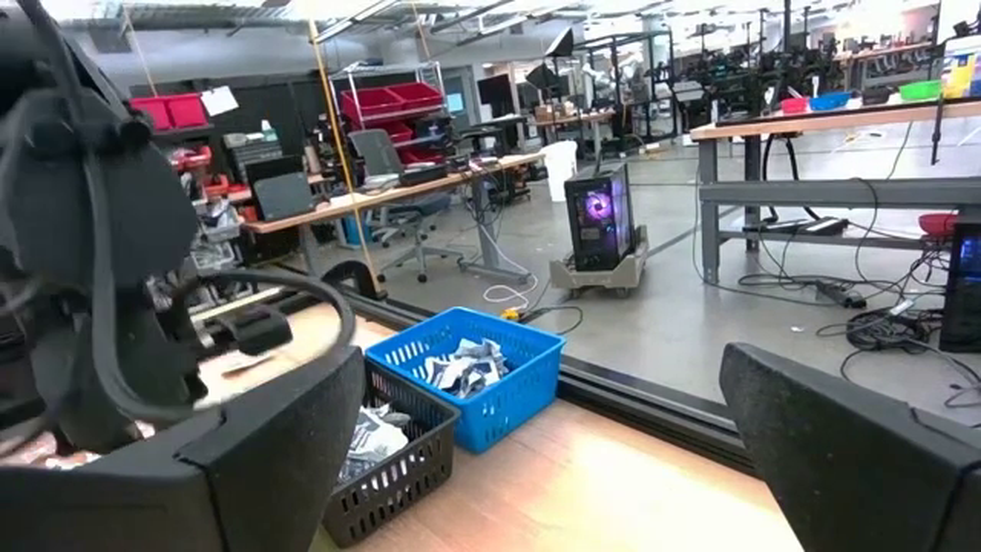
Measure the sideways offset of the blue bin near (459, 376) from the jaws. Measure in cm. Left by 4.0 cm.
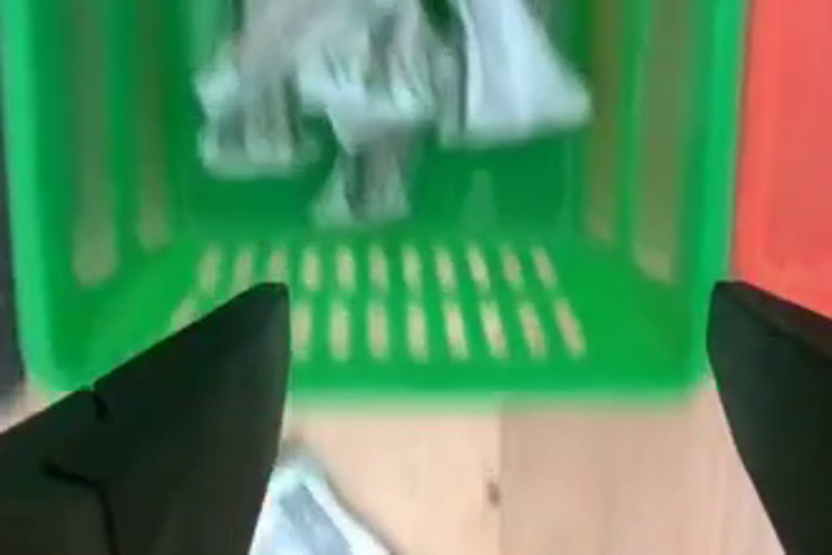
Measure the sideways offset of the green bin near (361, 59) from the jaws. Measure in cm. Left by 2.1 cm.
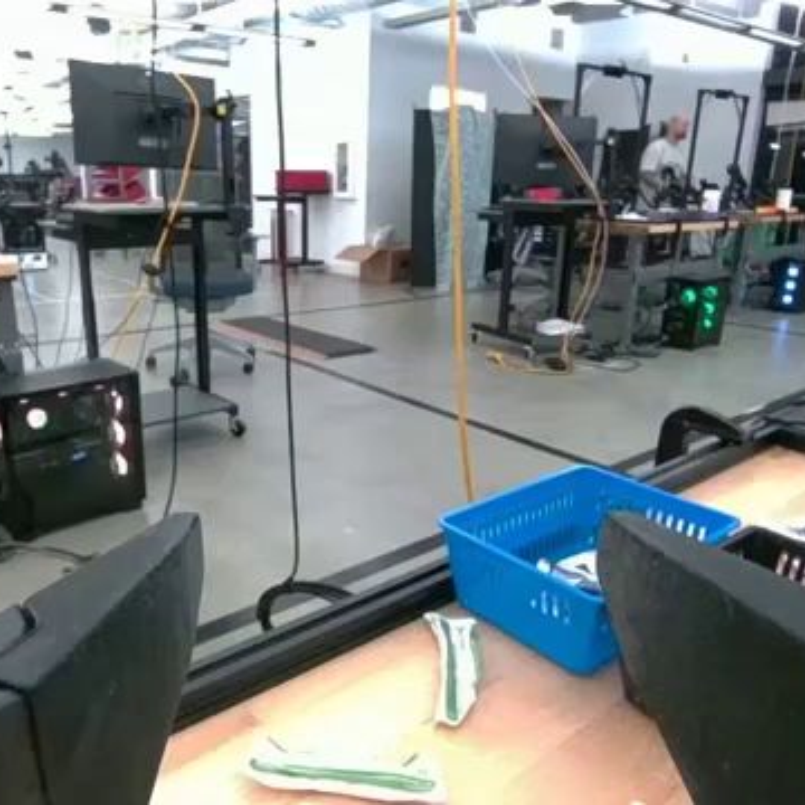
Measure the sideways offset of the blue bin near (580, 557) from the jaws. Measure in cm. Right by 14.8 cm.
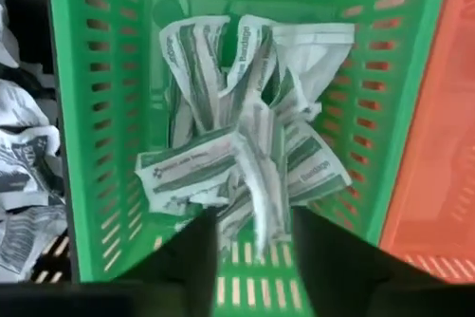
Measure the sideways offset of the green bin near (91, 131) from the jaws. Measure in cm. Left by 5.7 cm.
